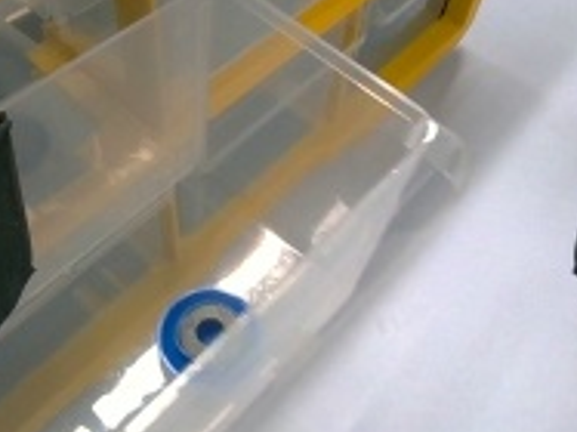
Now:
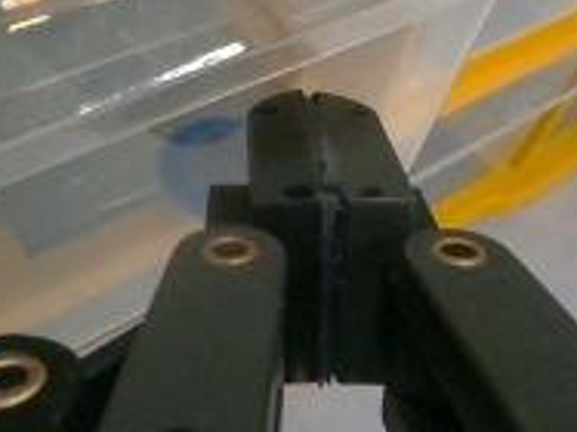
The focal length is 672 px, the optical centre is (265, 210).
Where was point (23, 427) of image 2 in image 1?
on the gripper
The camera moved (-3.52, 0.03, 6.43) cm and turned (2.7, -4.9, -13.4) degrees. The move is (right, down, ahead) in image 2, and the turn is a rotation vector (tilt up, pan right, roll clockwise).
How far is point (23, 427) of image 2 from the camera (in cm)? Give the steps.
In image 1: it moves with the camera, so can't triangulate
Estimated depth ≈ 5.8 cm
